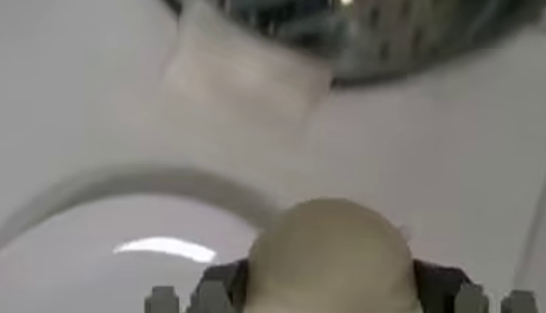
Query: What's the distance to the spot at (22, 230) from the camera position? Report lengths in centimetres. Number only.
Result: 47
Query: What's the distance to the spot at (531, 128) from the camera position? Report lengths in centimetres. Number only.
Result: 56
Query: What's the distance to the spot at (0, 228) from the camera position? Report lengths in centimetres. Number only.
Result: 46
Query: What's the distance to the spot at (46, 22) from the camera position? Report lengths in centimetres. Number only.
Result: 47
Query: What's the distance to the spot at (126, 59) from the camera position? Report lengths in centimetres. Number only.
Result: 48
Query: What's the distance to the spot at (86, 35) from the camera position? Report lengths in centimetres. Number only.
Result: 47
